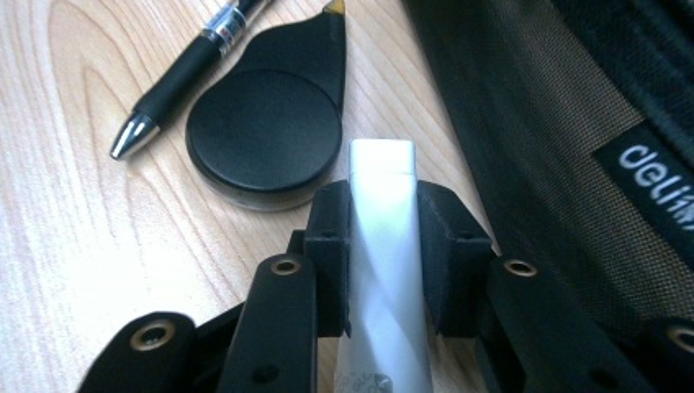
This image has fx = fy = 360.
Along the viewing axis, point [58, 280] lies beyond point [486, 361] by 31 mm.
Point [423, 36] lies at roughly 156 mm from the camera.
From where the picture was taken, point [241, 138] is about 109 mm away.
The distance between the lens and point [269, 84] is 120 mm.
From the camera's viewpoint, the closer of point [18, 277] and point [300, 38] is point [18, 277].
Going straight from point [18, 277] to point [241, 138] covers 72 mm.
